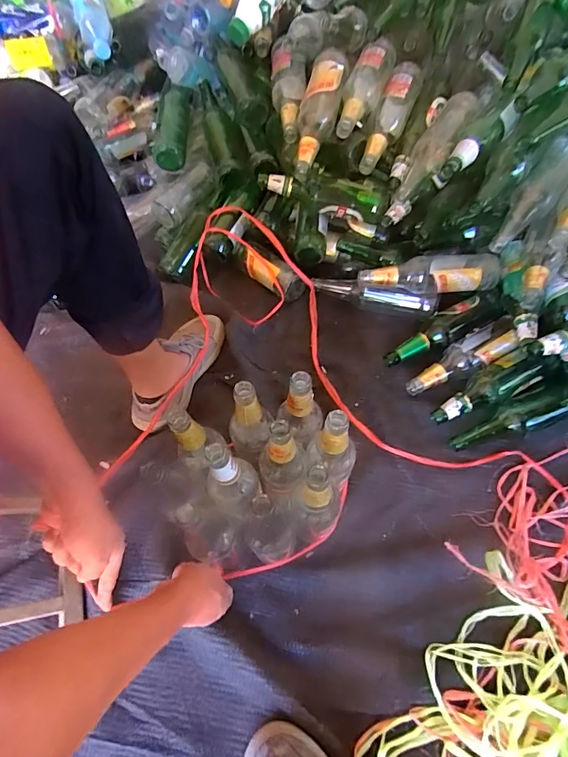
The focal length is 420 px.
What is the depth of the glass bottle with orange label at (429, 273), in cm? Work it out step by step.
Edge pixels: (357, 275), (501, 272)
Real size ≈ 27.6 cm
Size in the image = √((501 − 357)² + (275 − 272)²) = 144 px
Depth = focal length × real size / size in the image = 420 × 27.6 / 144 = 80.5 cm
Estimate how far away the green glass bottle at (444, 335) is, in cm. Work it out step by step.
Edge pixels: (384, 360), (495, 301)
Real size ≈ 24.4 cm
Size in the image = √((495 − 384)² + (360 − 301)²) = 126 px
Depth = focal length × real size / size in the image = 420 × 24.4 / 126 = 81.3 cm
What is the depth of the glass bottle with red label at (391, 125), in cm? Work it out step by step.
Edge pixels: (413, 62), (368, 175)
Real size ≈ 23.3 cm
Size in the image = √((413 − 368)² + (175 − 62)²) = 122 px
Depth = focal length × real size / size in the image = 420 × 23.3 / 122 = 80.2 cm
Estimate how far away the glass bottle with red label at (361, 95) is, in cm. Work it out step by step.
Edge pixels: (387, 39), (340, 138)
Real size ≈ 20.5 cm
Size in the image = √((387 − 340)² + (138 − 39)²) = 110 px
Depth = focal length × real size / size in the image = 420 × 20.5 / 110 = 78.3 cm
